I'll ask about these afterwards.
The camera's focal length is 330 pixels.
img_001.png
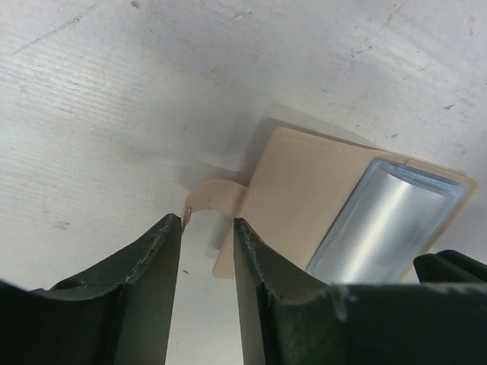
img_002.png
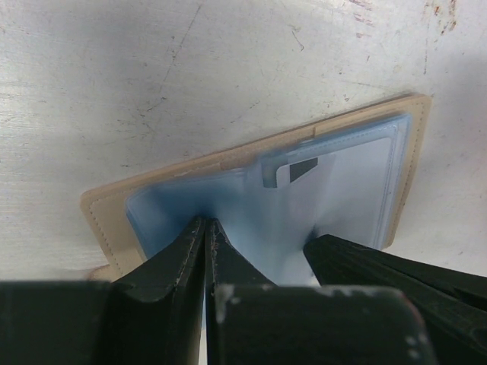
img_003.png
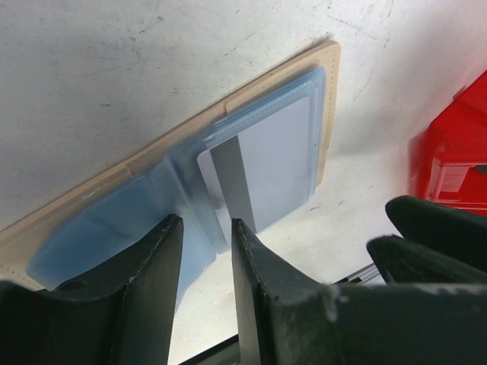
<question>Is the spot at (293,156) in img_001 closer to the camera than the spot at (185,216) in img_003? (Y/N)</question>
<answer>N</answer>
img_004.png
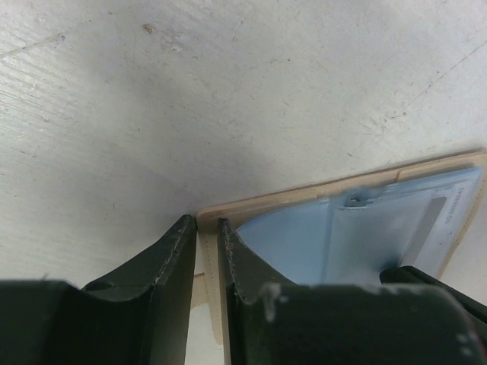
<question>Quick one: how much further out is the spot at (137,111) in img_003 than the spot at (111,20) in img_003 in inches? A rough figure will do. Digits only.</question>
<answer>1</answer>
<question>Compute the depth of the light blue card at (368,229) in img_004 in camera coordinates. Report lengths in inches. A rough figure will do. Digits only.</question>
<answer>7</answer>
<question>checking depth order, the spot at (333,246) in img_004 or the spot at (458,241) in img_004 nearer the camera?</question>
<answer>spot at (333,246) in img_004</answer>
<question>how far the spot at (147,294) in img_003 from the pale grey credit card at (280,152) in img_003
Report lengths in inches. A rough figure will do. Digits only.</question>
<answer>4</answer>
